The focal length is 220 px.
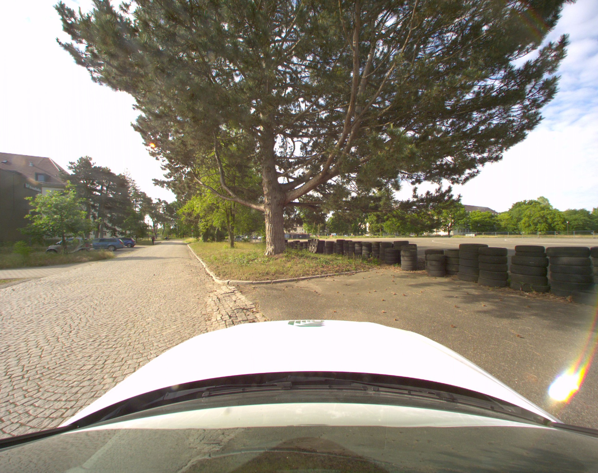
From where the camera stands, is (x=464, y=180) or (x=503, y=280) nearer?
(x=503, y=280)

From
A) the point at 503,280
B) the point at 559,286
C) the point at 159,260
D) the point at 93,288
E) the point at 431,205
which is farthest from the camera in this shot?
the point at 159,260

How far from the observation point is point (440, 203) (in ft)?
35.2

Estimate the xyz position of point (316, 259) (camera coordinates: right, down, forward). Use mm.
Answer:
(668, 1179, 11152)

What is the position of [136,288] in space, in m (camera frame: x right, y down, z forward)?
(-4.97, 1.57, 6.67)

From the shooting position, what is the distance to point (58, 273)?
398 inches

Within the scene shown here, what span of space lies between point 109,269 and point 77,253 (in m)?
9.50

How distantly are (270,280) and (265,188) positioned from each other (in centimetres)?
556

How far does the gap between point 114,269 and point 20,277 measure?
292cm

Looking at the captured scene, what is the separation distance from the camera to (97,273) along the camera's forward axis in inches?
377

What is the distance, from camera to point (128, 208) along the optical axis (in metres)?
43.5

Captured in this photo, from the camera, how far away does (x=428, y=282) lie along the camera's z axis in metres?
6.89

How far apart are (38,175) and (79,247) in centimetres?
4575

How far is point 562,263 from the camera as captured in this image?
518cm

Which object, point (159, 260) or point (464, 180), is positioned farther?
point (159, 260)

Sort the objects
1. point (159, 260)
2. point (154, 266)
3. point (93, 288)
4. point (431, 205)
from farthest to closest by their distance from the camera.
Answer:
point (159, 260) > point (154, 266) > point (431, 205) > point (93, 288)

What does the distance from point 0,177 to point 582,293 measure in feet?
167

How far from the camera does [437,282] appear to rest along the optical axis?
6791 millimetres

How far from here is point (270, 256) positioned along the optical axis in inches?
411

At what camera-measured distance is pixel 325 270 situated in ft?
28.0

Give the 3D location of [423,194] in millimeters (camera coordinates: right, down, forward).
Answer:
(6216, -2053, 11520)

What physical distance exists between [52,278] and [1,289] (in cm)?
189

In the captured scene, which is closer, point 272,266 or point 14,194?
point 272,266
